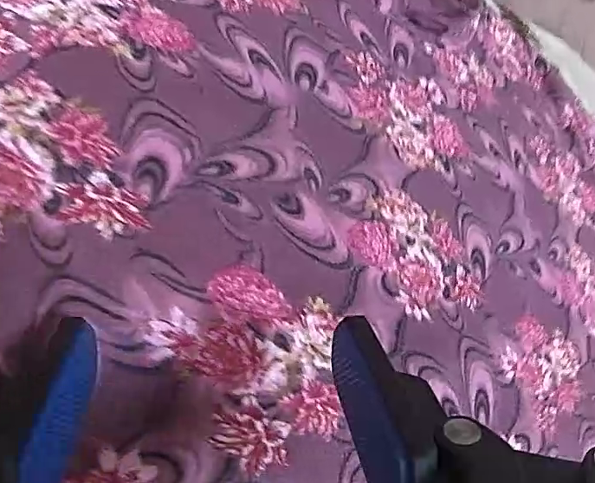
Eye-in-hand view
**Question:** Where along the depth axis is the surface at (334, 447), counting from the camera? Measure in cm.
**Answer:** Somewhere near 14.2 cm.

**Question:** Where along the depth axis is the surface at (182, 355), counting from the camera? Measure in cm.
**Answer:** Somewhere near 12.9 cm.

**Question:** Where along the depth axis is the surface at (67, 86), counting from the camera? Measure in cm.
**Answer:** Somewhere near 13.6 cm.

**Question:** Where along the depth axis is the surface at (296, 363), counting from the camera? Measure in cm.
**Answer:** Somewhere near 14.8 cm.

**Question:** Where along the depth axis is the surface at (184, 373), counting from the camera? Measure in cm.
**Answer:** Somewhere near 12.7 cm.

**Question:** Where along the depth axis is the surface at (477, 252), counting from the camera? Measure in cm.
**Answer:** Somewhere near 22.4 cm.

